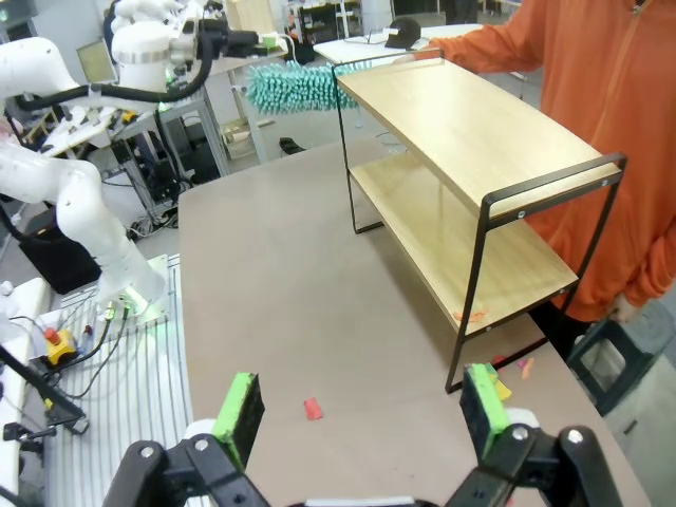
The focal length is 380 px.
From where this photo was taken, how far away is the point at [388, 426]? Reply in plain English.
In camera coordinates, the point at [388, 426] has a depth of 51.8 cm.
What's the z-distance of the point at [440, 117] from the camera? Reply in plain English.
The point at [440, 117] sits 42.4 cm from the camera.
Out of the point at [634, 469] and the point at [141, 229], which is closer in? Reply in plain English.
Of the two, the point at [634, 469] and the point at [141, 229], the one nearest the camera is the point at [634, 469].
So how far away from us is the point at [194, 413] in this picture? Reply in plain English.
The z-distance from the camera to the point at [194, 413] is 56.8 cm.
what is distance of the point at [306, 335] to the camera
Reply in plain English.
From the viewpoint of this photo, the point at [306, 335] is 65.0 cm away.
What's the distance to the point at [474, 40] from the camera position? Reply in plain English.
The depth at the point at [474, 40] is 70.9 cm.
